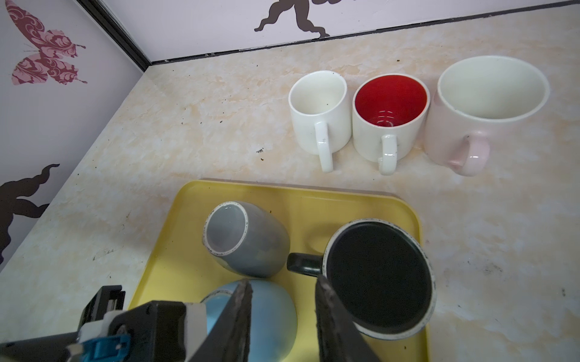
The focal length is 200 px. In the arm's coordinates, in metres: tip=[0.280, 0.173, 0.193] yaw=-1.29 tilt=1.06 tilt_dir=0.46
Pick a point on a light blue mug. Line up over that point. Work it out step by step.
Light blue mug: pixel (275, 322)
Going straight down, the gripper lands at: (330, 304)
Offset right in the image: about -0.046 m
Offset up in the image: about -0.015 m
Image right, in the arm's axes = (cos(yaw), sin(yaw)) = (cos(-1.29), sin(-1.29)) = (0.277, -0.961)
Image up, in the arm's axes = (-sin(yaw), cos(yaw)) = (0.961, 0.277)
Move = offset right * image right + offset up * image up = -0.046 * (0.277, -0.961) + (-0.015) * (0.961, 0.277) = (-0.027, 0.040) m
Goal = tip + move = (0.280, 0.173) + (-0.027, 0.040) = (0.253, 0.213) m
Distance to move = sqrt((-0.027)^2 + 0.040^2) = 0.048 m
Lined up already (within 0.02 m)? 0.048 >= 0.02, so no
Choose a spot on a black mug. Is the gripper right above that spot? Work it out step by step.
Black mug: pixel (373, 263)
Going straight down, the gripper lands at: (330, 304)
Offset right in the image: about 0.048 m
Offset up in the image: about 0.023 m
Image right, in the arm's axes = (cos(yaw), sin(yaw)) = (cos(-1.29), sin(-1.29)) = (0.277, -0.961)
Image up, in the arm's axes = (-sin(yaw), cos(yaw)) = (0.961, 0.277)
Move = offset right * image right + offset up * image up = 0.048 * (0.277, -0.961) + 0.023 * (0.961, 0.277) = (0.035, -0.040) m
Goal = tip + move = (0.280, 0.173) + (0.035, -0.040) = (0.315, 0.133) m
Distance to move = sqrt(0.035^2 + (-0.040)^2) = 0.053 m
Lined up (within 0.02 m)? 0.053 >= 0.02, so no
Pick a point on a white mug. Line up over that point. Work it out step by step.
White mug: pixel (319, 102)
Going straight down, the gripper lands at: (330, 304)
Offset right in the image: about 0.020 m (as if seen from straight overhead; perspective puts the point's pixel left of the landing spot)
Offset up in the image: about 0.272 m
Image right, in the arm's axes = (cos(yaw), sin(yaw)) = (cos(-1.29), sin(-1.29)) = (0.277, -0.961)
Image up, in the arm's axes = (-sin(yaw), cos(yaw)) = (0.961, 0.277)
Move = offset right * image right + offset up * image up = 0.020 * (0.277, -0.961) + 0.272 * (0.961, 0.277) = (0.267, 0.056) m
Goal = tip + move = (0.280, 0.173) + (0.267, 0.056) = (0.547, 0.229) m
Distance to move = sqrt(0.267^2 + 0.056^2) = 0.273 m
Lined up already (within 0.02 m)? 0.273 >= 0.02, so no
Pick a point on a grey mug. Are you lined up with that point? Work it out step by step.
Grey mug: pixel (246, 240)
Going straight down, the gripper lands at: (330, 304)
Offset right in the image: about -0.062 m
Offset up in the image: about 0.047 m
Image right, in the arm's axes = (cos(yaw), sin(yaw)) = (cos(-1.29), sin(-1.29)) = (0.277, -0.961)
Image up, in the arm's axes = (-sin(yaw), cos(yaw)) = (0.961, 0.277)
Move = offset right * image right + offset up * image up = -0.062 * (0.277, -0.961) + 0.047 * (0.961, 0.277) = (0.028, 0.073) m
Goal = tip + move = (0.280, 0.173) + (0.028, 0.073) = (0.308, 0.246) m
Distance to move = sqrt(0.028^2 + 0.073^2) = 0.078 m
Lined up (within 0.02 m)? 0.078 >= 0.02, so no
